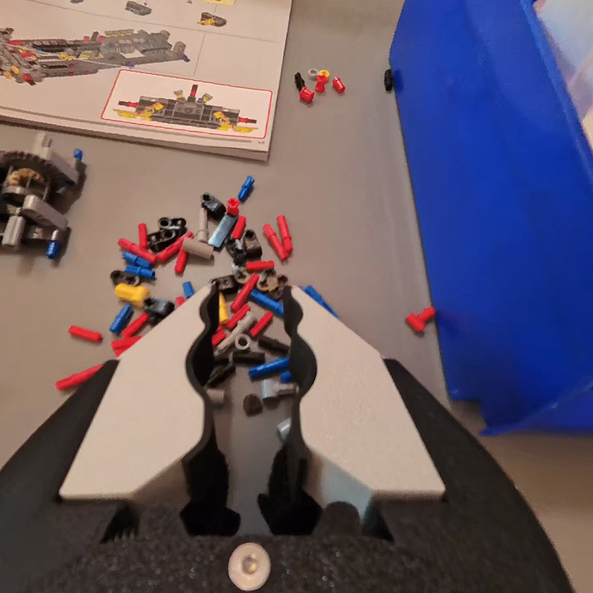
> For this image, determine the depth of the blue plastic bin at column 515, row 201. Tell me briefly.
Estimated at 139 mm.
> For this image, determine the depth of pixel column 313, row 27. Tell me briefly.
Estimated at 297 mm.
> For this image, determine the depth of the booklet at column 110, row 43. Tell me briefly.
Estimated at 251 mm.
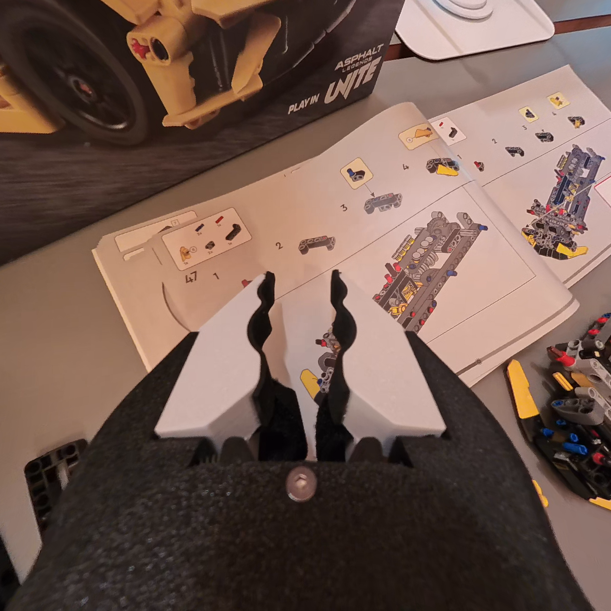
> For this image, determine the depth of the white tray at column 473, row 26. Tell me briefly.
Estimated at 291 mm.
> For this image, determine the depth of the open instruction booklet at column 330, row 214. Tell me briefly.
Estimated at 190 mm.
> For this image, determine the depth of pixel column 517, row 557. Tell me briefly.
Estimated at 41 mm.
